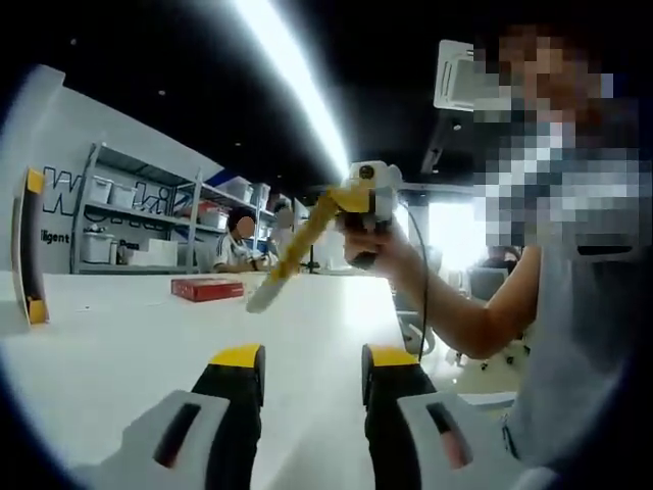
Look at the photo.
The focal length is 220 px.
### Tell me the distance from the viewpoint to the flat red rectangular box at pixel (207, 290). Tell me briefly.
I'd estimate 1.9 ft.

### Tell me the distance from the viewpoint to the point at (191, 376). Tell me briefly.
I'd estimate 0.6 ft.

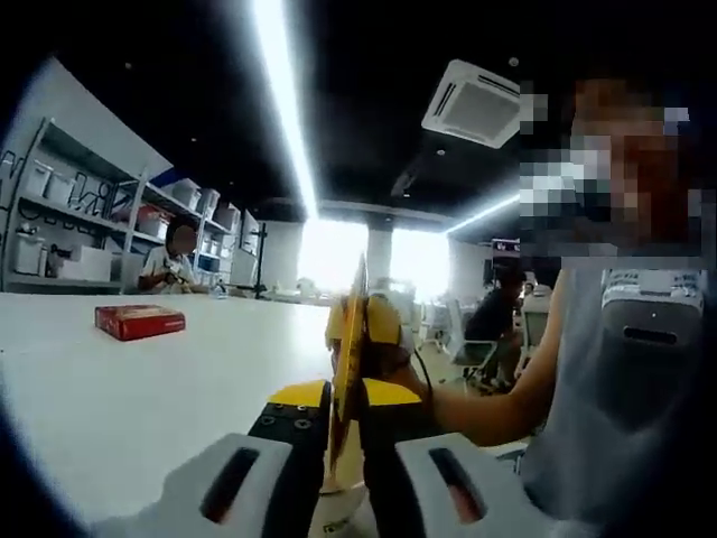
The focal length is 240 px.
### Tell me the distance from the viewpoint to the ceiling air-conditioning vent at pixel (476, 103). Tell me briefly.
I'd estimate 4.6 ft.

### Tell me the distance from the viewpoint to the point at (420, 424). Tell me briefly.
I'd estimate 0.2 ft.

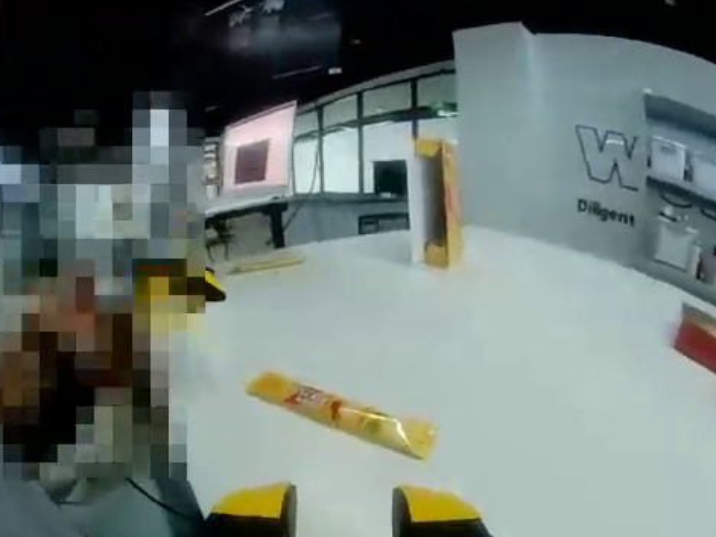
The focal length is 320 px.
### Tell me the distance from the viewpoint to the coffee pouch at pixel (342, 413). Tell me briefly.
I'd estimate 0.7 ft.

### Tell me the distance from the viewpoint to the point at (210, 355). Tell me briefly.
I'd estimate 1.0 ft.

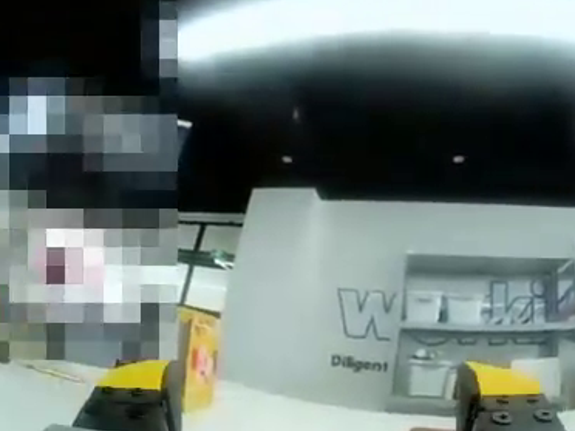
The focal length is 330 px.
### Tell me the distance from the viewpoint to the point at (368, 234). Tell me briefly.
I'd estimate 10.1 ft.

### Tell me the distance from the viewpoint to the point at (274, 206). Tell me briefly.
I'd estimate 11.6 ft.

